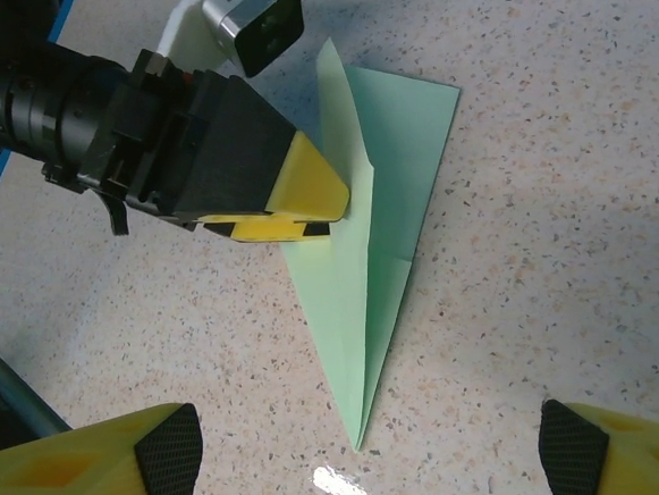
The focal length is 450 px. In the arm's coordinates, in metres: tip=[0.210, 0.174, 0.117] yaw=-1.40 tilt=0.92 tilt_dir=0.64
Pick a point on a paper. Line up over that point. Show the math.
Paper: pixel (387, 123)
Spot straight below the gripper: (507, 418)
Error right in the picture ≈ -0.050 m
Error up in the picture ≈ 0.159 m
Picture right, in the arm's axes = (cos(yaw), sin(yaw)) = (cos(-1.40), sin(-1.40)) = (0.170, -0.985)
Picture up, in the arm's axes = (-sin(yaw), cos(yaw)) = (0.985, 0.170)
Move = error right × picture right + error up × picture up = -0.050 × (0.170, -0.985) + 0.159 × (0.985, 0.170) = (0.148, 0.076) m
Target = tip + move = (0.210, 0.174) + (0.148, 0.076) = (0.358, 0.250) m
Distance to move = √(0.148² + 0.076²) = 0.166 m
Lined up before moving (within 0.02 m)? 0.166 ≥ 0.02, so no
